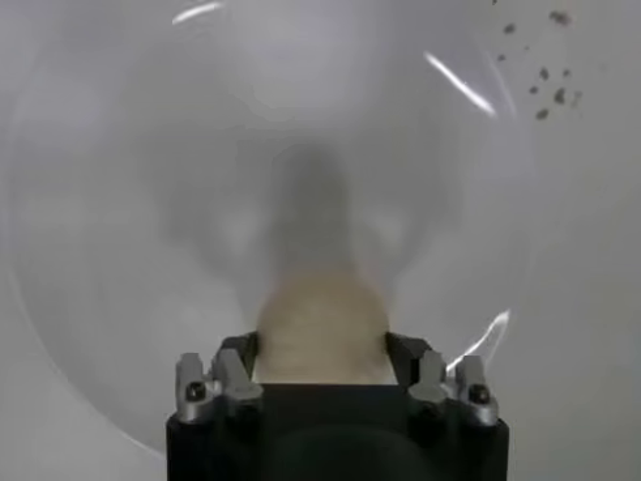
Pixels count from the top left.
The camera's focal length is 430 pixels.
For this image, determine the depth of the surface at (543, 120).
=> 30.4 centimetres.
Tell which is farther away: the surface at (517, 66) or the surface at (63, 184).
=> The surface at (517, 66).
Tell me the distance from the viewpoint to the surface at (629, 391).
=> 32.0 centimetres.
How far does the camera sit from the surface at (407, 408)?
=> 15.5 centimetres.
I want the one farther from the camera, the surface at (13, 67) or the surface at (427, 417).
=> The surface at (13, 67).
